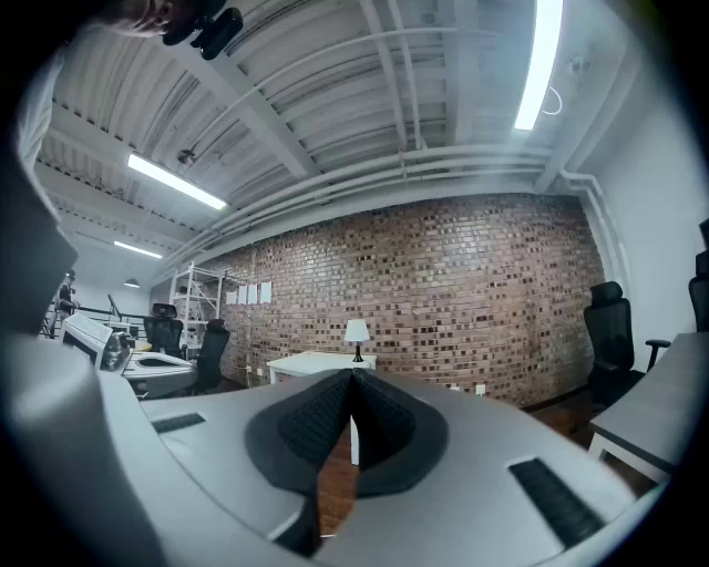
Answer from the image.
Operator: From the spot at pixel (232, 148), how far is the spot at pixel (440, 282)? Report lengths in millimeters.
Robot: Just about 2581 mm.
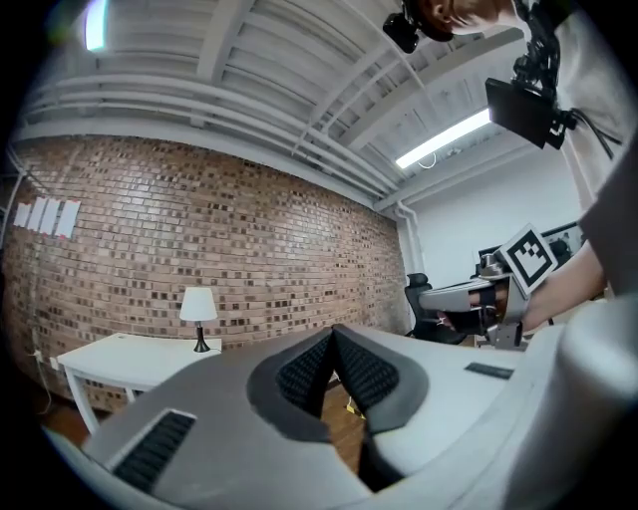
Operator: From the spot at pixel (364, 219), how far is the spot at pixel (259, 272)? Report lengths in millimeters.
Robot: Just about 1666 mm.
